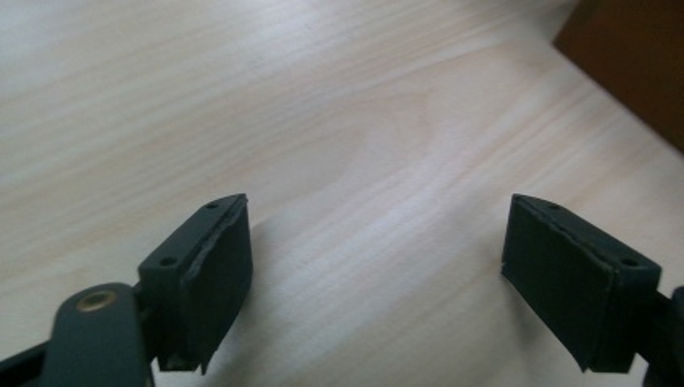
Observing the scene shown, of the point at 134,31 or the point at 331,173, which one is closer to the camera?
the point at 331,173

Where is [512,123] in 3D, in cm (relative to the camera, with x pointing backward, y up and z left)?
(-12.9, 2.6, -6.3)

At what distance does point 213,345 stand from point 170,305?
1.5cm

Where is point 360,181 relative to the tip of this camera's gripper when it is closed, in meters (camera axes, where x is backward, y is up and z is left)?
(-0.004, 0.012, 0.003)

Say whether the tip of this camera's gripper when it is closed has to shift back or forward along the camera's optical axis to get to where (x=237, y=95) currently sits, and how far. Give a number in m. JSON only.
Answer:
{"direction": "forward", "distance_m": 0.019}

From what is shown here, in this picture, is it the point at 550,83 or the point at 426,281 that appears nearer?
the point at 426,281

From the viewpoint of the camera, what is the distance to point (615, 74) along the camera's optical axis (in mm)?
128

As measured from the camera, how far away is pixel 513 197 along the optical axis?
3.54 inches

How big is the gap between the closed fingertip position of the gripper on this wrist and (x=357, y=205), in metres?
0.006

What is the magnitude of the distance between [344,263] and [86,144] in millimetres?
100

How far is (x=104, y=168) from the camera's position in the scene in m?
0.118

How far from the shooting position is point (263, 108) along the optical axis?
0.130 m

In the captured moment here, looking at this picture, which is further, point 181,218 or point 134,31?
point 134,31

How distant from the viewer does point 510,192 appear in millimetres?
117

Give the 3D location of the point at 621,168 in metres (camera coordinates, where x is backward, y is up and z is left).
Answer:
(-0.121, 0.009, -0.097)

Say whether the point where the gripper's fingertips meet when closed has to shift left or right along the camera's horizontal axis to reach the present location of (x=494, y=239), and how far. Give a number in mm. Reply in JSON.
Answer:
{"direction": "right", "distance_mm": 38}

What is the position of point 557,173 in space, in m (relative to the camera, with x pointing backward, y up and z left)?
(-0.120, 0.007, -0.074)

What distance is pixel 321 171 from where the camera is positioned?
0.119 meters

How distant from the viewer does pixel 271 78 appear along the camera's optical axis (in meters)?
0.136

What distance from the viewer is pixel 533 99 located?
0.134 meters

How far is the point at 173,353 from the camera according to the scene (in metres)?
0.062

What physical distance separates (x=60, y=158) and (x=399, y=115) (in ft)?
0.393

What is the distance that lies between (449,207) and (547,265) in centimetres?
4.1

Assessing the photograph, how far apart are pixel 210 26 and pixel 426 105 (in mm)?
97

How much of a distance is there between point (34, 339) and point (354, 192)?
0.323 ft
